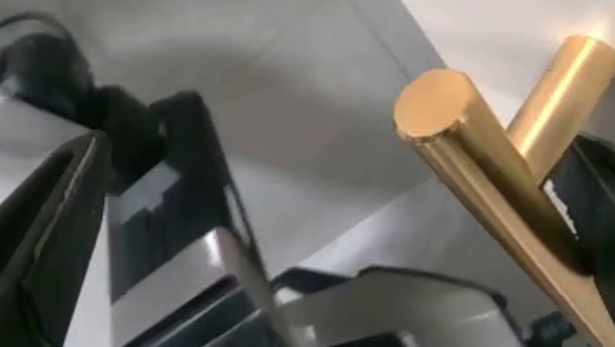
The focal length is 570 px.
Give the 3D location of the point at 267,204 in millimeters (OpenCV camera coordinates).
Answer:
(-66, 51, 935)

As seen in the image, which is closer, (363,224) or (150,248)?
(150,248)

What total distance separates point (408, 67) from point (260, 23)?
0.219m

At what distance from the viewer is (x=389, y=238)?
37.84 inches

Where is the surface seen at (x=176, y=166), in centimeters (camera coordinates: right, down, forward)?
(-12.4, -0.7, 53.8)

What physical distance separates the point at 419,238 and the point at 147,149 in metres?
0.529

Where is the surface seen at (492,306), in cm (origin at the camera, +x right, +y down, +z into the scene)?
(19.2, 13.8, 60.4)

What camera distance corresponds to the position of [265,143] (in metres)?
0.841

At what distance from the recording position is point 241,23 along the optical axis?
69.2 centimetres

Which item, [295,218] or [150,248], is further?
[295,218]

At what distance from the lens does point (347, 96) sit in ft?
2.638

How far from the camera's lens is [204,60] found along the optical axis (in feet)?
2.368

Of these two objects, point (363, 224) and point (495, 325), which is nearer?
point (495, 325)

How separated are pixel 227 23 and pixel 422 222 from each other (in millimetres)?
459

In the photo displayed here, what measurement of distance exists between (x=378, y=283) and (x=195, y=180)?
26.4 centimetres

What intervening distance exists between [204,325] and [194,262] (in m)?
0.052

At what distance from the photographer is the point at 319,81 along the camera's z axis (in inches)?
30.54

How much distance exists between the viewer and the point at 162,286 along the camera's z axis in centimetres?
48.2

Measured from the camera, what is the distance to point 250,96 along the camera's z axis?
77.5 cm

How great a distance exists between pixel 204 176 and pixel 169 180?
40 mm

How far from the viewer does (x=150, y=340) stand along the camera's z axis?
467mm
